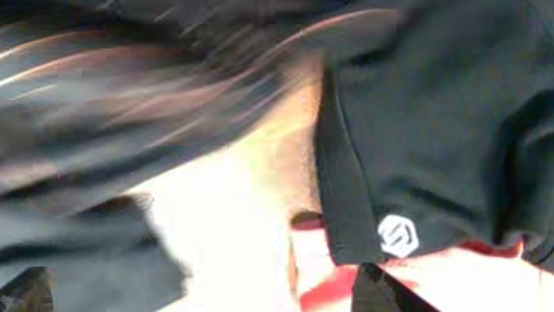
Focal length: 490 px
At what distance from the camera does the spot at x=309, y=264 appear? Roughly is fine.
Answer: about 9 in
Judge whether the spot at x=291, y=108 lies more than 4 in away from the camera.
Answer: yes
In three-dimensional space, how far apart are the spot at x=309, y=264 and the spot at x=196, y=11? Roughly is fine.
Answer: about 5 in
